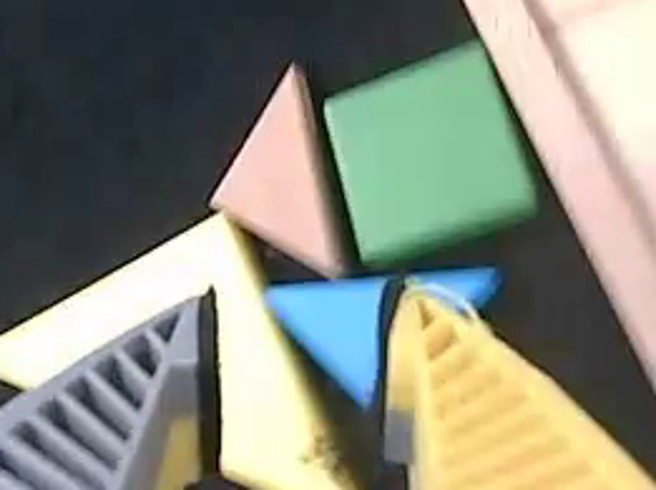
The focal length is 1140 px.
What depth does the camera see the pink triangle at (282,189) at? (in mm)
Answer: 243
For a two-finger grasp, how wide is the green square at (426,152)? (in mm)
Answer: 37
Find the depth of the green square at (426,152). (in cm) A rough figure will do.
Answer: 23
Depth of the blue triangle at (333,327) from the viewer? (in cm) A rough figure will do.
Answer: 23
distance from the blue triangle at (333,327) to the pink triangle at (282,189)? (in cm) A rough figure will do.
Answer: 3
